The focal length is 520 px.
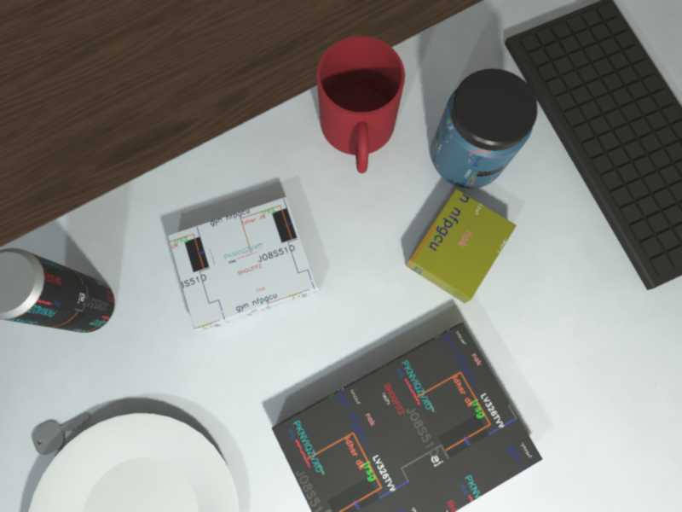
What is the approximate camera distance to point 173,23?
1439mm

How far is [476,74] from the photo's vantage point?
451 mm

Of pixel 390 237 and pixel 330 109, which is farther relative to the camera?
pixel 390 237

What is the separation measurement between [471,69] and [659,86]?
0.641 ft

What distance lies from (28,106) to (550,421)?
57.88 inches

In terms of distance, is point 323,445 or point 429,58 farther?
point 429,58

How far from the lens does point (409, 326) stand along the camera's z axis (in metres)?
0.506

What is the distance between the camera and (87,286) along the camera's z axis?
17.82 inches

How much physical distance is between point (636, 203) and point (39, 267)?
539 mm

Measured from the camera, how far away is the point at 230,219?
1.644 feet

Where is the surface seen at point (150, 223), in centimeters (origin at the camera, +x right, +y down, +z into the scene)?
(-19.4, -3.3, 52.8)

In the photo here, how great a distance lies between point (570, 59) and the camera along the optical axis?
553mm

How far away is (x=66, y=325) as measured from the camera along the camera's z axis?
44.7 cm

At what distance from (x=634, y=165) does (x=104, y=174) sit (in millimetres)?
1223

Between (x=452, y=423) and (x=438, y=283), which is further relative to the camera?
(x=438, y=283)

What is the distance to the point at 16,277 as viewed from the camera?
0.379 meters

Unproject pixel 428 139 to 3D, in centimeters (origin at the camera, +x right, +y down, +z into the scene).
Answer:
(9.3, -12.3, 55.0)
